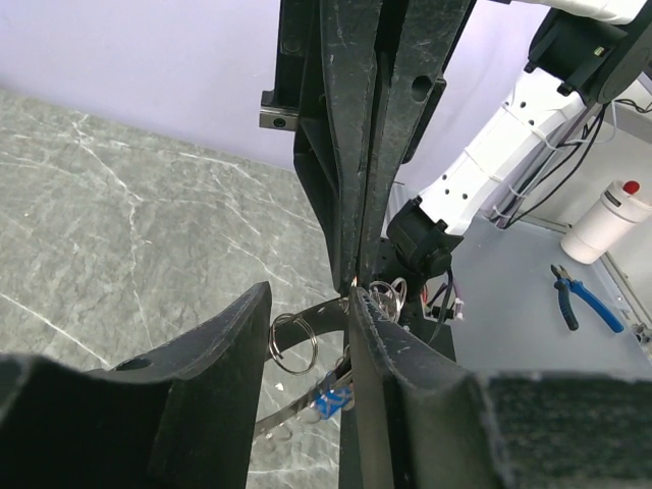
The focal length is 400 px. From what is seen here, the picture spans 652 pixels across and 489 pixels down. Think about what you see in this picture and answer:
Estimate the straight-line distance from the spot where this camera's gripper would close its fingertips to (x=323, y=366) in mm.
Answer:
354

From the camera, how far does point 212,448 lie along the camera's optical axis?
7.6cm

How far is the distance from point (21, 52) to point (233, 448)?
86.0 centimetres

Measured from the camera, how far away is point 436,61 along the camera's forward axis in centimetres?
13.5

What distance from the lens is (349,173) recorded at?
0.472 ft

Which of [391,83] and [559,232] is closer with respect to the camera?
[391,83]

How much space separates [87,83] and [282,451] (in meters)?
0.70

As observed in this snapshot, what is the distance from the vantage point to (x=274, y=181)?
715mm

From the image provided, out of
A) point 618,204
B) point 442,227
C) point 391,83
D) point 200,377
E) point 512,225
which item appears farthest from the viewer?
point 512,225

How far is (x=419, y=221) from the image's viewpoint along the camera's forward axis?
498 mm

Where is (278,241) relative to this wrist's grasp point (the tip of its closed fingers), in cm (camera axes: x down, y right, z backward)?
(-2.5, -6.4, -46.0)

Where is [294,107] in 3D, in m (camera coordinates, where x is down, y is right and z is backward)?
(-0.066, -0.014, -0.189)

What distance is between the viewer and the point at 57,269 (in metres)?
0.47

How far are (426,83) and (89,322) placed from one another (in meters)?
0.44

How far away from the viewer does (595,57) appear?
37.4 centimetres

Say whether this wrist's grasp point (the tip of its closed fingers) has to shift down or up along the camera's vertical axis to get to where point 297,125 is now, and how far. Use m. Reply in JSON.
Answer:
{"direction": "up", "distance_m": 0.073}

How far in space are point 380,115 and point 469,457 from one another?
124 mm

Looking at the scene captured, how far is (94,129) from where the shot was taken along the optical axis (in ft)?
2.21

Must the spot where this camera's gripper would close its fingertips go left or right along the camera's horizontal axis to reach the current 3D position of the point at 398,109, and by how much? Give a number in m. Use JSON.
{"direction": "right", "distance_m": 0.032}

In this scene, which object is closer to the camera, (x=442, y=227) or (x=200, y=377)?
(x=200, y=377)

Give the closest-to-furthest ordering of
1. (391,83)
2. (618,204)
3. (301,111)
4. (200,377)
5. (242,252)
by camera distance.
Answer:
(200,377) < (391,83) < (301,111) < (242,252) < (618,204)

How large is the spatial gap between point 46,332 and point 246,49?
20.17 inches

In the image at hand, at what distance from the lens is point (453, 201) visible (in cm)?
47.1

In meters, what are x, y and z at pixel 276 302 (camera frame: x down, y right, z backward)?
(0.072, -0.063, -0.527)

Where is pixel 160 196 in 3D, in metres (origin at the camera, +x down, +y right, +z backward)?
(-0.078, -0.250, -0.605)

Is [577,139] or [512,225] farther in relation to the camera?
[512,225]
